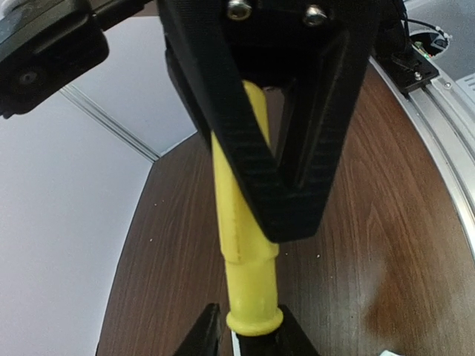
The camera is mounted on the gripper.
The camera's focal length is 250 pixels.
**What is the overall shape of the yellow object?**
A long, narrow cylinder

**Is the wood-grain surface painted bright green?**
No, it's brown

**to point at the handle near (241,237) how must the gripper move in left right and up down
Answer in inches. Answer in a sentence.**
Shift it 0.1 inches to the left and 1.8 inches up.

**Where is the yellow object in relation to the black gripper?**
The yellow object is held between the parts of the black gripper.

